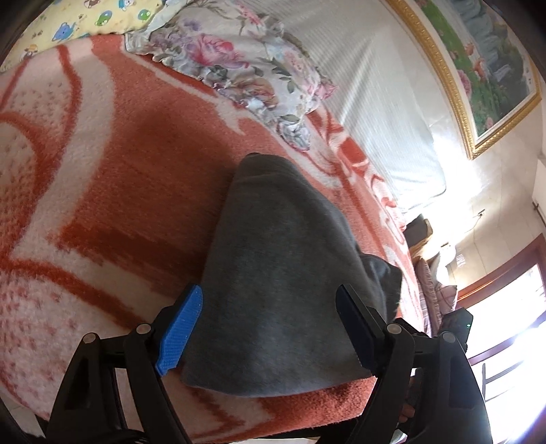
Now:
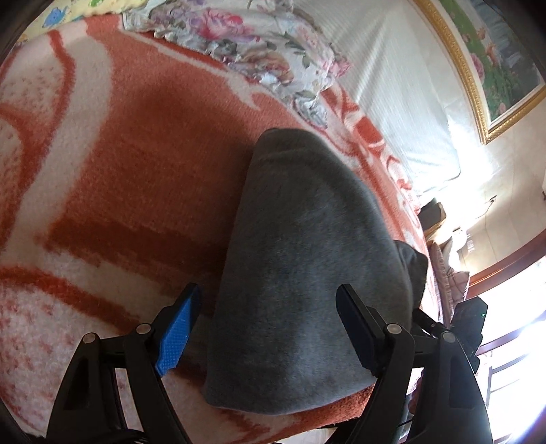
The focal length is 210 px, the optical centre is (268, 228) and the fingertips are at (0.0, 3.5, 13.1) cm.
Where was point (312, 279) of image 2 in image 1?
[274, 282]
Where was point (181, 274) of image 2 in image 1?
[168, 275]
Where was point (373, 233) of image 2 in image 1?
[334, 246]
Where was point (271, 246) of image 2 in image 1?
[240, 254]
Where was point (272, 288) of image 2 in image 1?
[239, 287]
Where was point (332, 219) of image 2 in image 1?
[294, 234]
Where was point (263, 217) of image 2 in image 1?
[235, 230]
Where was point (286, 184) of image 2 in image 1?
[256, 204]
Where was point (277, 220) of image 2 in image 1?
[247, 233]
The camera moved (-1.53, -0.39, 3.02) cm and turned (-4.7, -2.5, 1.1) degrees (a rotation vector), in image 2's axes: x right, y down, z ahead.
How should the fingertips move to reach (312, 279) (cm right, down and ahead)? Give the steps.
Match in image 1: (274, 282)
Lens distortion: small
Without the rotation = (274, 282) rotated by (4.7, 2.5, -1.1) degrees = (284, 264)
Parallax in x = 284 − 312 = -28 px
Pixels from centre = 284 − 268 = 16 px
Depth = (focal length × move right − pixels from centre × move ahead) / parallax = (210 × (-1.53) − 16 × 3.02) / (-28) = (-321.3 − 48.32) / (-28) = -369.62 / (-28) = 13.2 cm
Right of the camera ≈ 2.9 cm
Down from the camera ≈ 3.3 cm
Offset = (right, down, depth) − fingertips = (2.9, 3.3, 13.2) − (0.0, 3.5, 13.1) = (2.9, -0.2, 0.1) cm
Between the fingers? maybe
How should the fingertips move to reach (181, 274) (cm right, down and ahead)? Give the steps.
Match in image 1: (168, 275)
Lens distortion: too large to triangulate
Estimated depth ≈ 13.3 cm
Right of the camera ≈ -6.0 cm
Down from the camera ≈ 3.1 cm
Offset = (right, down, depth) − fingertips = (-6.0, 3.1, 13.3) − (0.0, 3.5, 13.1) = (-6.0, -0.4, 0.2) cm
Between the fingers? no
